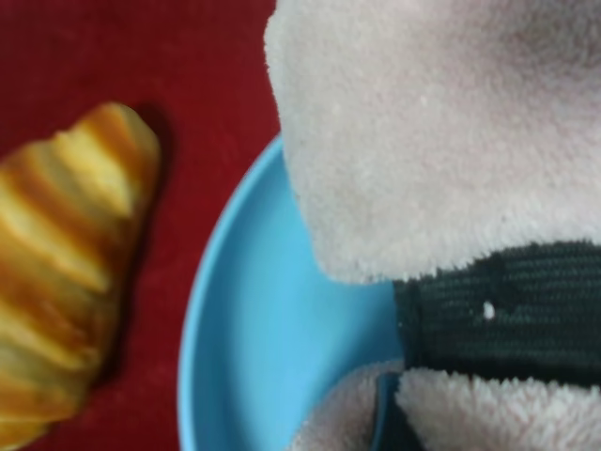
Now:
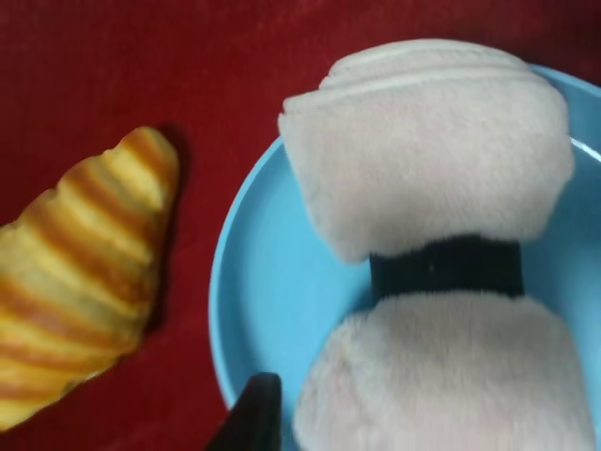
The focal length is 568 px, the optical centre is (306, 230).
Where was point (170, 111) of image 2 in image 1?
[152, 85]
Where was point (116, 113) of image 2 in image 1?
[82, 85]
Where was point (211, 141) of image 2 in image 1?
[204, 127]
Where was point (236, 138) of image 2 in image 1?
[237, 124]
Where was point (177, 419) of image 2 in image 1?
out of view
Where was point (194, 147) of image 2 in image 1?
[181, 134]
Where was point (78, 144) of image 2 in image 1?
[29, 123]
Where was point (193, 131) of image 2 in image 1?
[181, 112]
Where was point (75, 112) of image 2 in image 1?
[29, 82]
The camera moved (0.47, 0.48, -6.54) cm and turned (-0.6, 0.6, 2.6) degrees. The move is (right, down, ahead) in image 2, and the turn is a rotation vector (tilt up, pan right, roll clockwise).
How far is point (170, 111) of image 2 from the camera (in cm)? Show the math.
Match in image 1: (152, 85)
Lens distortion: small
Without the rotation = (152, 85) rotated by (0.6, -0.6, -2.6) degrees = (139, 86)
Disparity in x = 139 − 170 = -31 px
Pixels from centre = 139 − 306 = -167 px
Depth = (focal length × move right − pixels from centre × move ahead) / disparity = (568 × 0.47 − (-167) × (-6.54)) / (-31) = (266.96 − 1092.18) / (-31) = -825.22 / (-31) = 26.6 cm
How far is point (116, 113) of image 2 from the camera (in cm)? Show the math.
Match in image 1: (82, 85)
Lens distortion: small
Without the rotation = (82, 85) rotated by (0.6, -0.6, -2.6) degrees = (68, 89)
Disparity in x = 68 − 116 = -48 px
Pixels from centre = 68 − 306 = -238 px
Depth = (focal length × move right − pixels from centre × move ahead) / disparity = (568 × 0.47 − (-238) × (-6.54)) / (-48) = (266.96 − 1556.52) / (-48) = -1289.56 / (-48) = 26.9 cm
